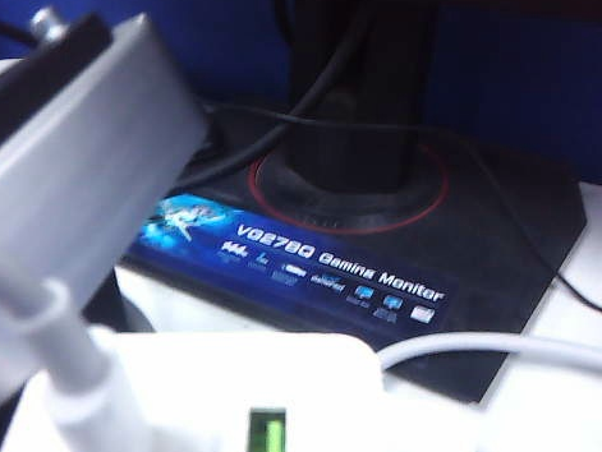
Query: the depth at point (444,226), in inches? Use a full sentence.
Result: The depth of point (444,226) is 12.5 inches.
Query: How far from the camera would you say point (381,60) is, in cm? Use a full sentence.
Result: The range from the camera to point (381,60) is 28.9 centimetres.
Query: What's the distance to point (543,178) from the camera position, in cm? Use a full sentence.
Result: Looking through the camera, point (543,178) is about 35.6 centimetres away.
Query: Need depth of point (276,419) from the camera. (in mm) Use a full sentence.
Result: The depth of point (276,419) is 67 millimetres.
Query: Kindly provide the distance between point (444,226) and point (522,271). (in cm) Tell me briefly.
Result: Straight-line distance, point (444,226) to point (522,271): 4.6 centimetres.
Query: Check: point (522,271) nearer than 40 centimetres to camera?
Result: Yes.
